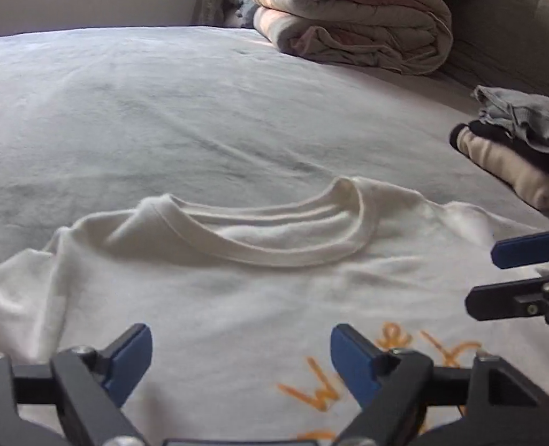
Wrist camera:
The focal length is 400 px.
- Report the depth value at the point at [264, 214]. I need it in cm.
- 27.9cm or so.
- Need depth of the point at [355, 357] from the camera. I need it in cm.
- It's 12.0cm away.
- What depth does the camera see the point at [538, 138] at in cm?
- 37.7cm or so.
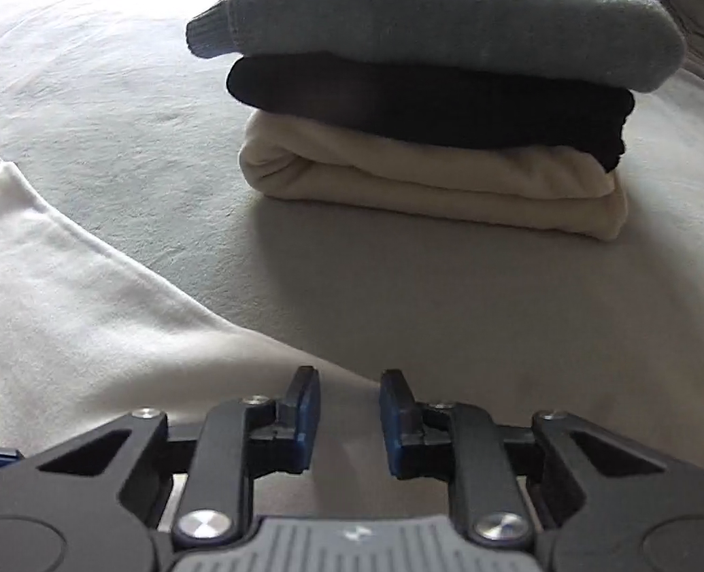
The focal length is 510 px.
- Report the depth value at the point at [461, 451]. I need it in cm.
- 7.8cm or so.
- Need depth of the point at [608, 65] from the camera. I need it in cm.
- It's 17.1cm away.
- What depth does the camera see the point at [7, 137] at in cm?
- 29.1cm or so.
